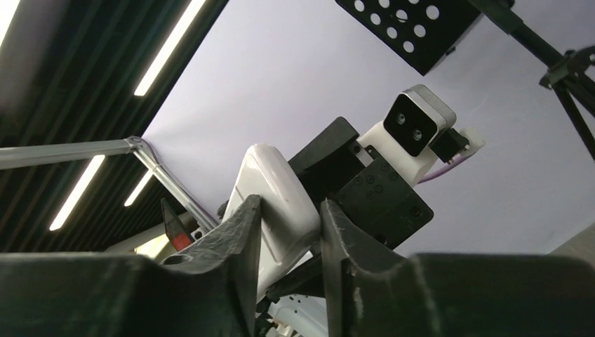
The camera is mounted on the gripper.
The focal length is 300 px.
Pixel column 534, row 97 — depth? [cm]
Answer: 62.9 cm
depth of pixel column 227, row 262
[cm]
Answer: 6.9 cm
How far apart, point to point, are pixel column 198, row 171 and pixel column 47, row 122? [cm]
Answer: 152.5 cm
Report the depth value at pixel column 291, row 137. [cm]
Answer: 76.9 cm
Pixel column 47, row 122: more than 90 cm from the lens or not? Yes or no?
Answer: yes
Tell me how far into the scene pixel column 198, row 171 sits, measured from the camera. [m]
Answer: 0.845 m
